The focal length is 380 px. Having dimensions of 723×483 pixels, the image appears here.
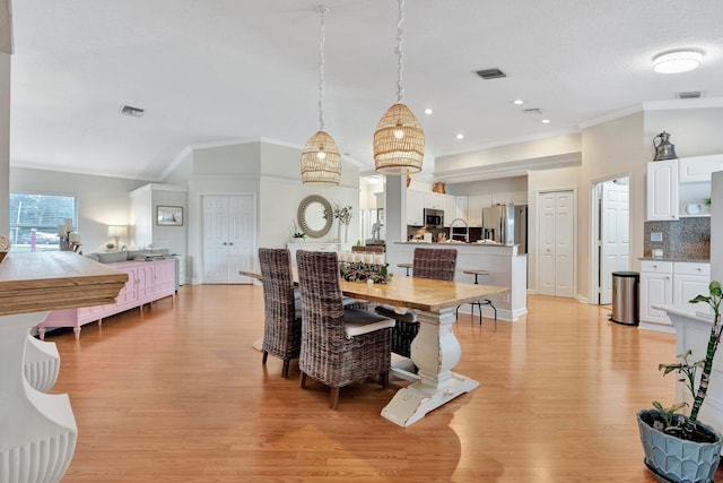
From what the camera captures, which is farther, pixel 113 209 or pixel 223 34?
pixel 113 209

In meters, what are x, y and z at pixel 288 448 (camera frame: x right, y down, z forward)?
(-0.39, 1.11, 2.02)

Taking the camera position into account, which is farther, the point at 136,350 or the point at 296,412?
the point at 136,350

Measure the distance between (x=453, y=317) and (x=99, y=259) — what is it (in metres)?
4.41

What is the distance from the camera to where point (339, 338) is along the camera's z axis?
247 centimetres

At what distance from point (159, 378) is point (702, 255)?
607cm

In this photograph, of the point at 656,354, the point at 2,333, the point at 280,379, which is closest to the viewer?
the point at 2,333

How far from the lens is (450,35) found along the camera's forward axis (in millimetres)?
3541

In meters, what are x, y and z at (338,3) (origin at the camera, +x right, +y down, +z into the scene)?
(-0.19, -1.97, 3.13)

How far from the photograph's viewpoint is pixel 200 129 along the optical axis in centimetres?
713

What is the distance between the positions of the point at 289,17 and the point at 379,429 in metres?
3.42

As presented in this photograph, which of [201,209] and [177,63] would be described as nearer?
[177,63]

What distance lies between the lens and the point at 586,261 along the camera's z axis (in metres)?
6.10

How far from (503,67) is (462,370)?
3265 millimetres

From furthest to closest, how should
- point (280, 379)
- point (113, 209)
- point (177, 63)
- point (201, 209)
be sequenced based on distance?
1. point (113, 209)
2. point (201, 209)
3. point (177, 63)
4. point (280, 379)

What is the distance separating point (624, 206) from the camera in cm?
619

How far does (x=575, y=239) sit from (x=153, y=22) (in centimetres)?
669

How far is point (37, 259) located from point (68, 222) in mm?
7524

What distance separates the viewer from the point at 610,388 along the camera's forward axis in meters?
2.80

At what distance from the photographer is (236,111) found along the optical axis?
6.28m

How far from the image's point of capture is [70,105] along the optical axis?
5.86m

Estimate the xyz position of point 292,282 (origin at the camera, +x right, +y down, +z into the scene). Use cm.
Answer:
(-53, 31, 287)

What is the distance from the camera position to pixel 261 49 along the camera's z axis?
4074 mm
